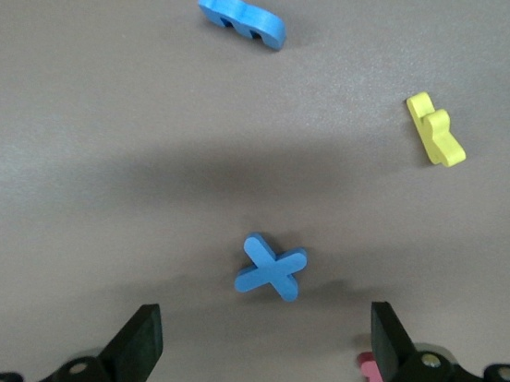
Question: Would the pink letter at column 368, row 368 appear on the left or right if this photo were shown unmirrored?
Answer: right

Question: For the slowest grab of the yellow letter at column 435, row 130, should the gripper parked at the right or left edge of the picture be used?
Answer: left

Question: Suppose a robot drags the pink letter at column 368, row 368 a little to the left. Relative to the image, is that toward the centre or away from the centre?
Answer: toward the centre

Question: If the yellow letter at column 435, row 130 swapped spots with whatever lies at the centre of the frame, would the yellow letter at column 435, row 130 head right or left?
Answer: left

